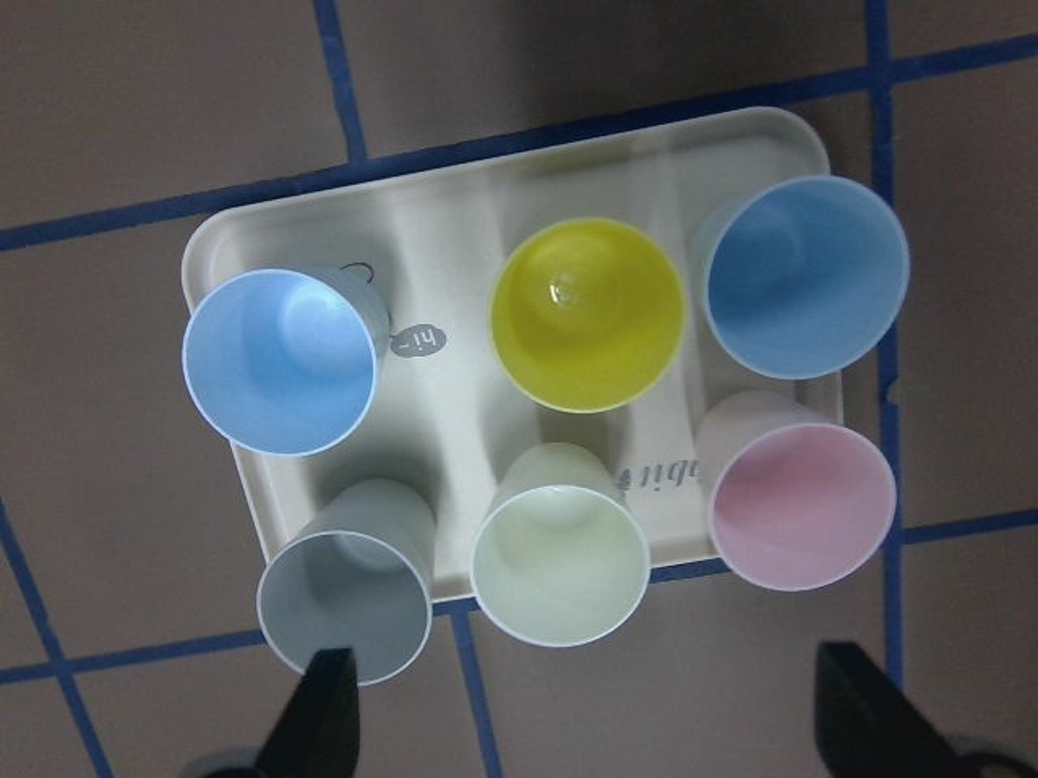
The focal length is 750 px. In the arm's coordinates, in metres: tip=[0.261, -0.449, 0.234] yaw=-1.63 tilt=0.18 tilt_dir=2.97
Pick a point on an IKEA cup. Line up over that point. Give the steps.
IKEA cup: at (283, 344)
Spot straight below the gripper: (556, 377)
Error right in the image ≈ -0.134 m
Error up in the image ≈ 0.022 m
Image right, in the arm's axes = (cos(yaw), sin(yaw)) = (cos(-1.63), sin(-1.63)) = (-0.059, -0.998)
Image up, in the arm's axes = (-sin(yaw), cos(yaw)) = (0.998, -0.059)
Move = error right * image right + error up * image up = -0.134 * (-0.059, -0.998) + 0.022 * (0.998, -0.059) = (0.030, 0.132) m
Goal = tip + move = (0.261, -0.449) + (0.030, 0.132) = (0.291, -0.317) m
Length of the move = sqrt(0.030^2 + 0.132^2) = 0.135 m
Lined up before the move (within 0.02 m)? 0.135 >= 0.02, so no
